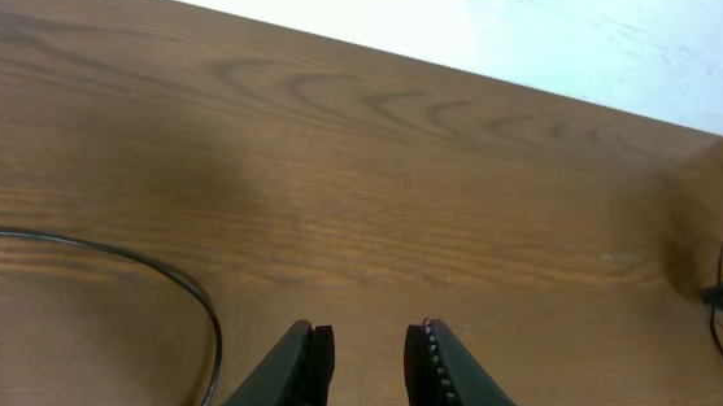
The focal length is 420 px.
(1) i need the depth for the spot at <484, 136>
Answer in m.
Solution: 0.625
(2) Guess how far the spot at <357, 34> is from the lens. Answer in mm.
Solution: 594
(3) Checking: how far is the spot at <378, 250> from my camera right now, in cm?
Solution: 47.3
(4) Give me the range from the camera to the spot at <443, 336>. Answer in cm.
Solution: 8.4
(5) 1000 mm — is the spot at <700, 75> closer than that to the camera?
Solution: yes
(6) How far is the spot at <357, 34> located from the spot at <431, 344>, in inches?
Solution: 22.6
